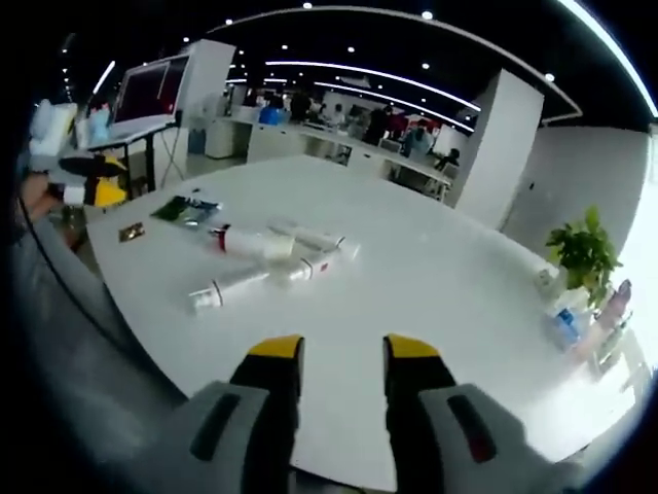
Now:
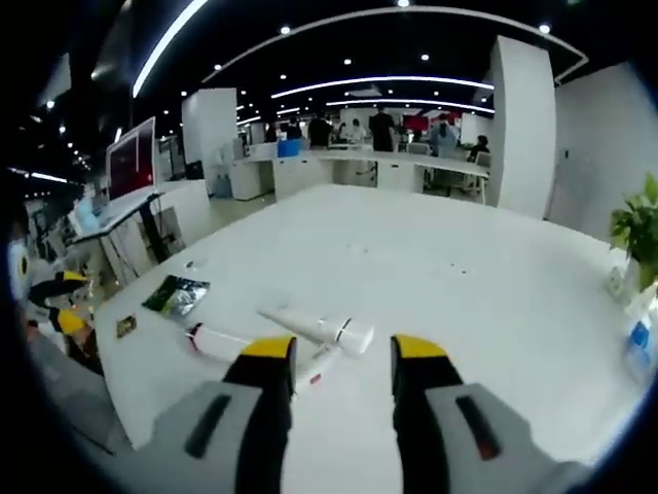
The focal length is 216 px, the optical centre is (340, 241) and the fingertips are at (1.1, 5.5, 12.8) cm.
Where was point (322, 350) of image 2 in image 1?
[321, 252]
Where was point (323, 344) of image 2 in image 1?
[322, 248]
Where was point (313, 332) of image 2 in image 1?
[315, 241]
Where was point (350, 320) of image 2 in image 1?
[344, 238]
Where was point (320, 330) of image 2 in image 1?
[322, 239]
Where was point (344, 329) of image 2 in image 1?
[341, 242]
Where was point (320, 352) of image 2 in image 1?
[319, 253]
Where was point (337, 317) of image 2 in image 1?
[334, 235]
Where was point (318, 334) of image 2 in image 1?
[320, 242]
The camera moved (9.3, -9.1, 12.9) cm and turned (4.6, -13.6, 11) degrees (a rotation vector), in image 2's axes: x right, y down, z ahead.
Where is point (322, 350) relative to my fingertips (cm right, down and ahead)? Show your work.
Same point in image 1: (321, 252)
Lens distortion: too large to triangulate
Estimated depth: about 23.6 cm
Right of the camera: about -2.1 cm
Down from the camera: about 13.1 cm
Offset = (right, down, depth) - fingertips = (-2.1, 13.1, 23.6) - (1.1, 5.5, 12.8) = (-3.2, 7.6, 10.8) cm
Between the fingers? no
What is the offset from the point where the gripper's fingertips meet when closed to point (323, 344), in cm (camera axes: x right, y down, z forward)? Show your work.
Same point in image 1: (322, 248)
Lens distortion: too large to triangulate
Estimated depth: about 24.7 cm
Right of the camera: about -2.1 cm
Down from the camera: about 12.8 cm
Offset = (right, down, depth) - fingertips = (-2.1, 12.8, 24.7) - (1.1, 5.5, 12.8) = (-3.2, 7.3, 11.9) cm
Between the fingers? no
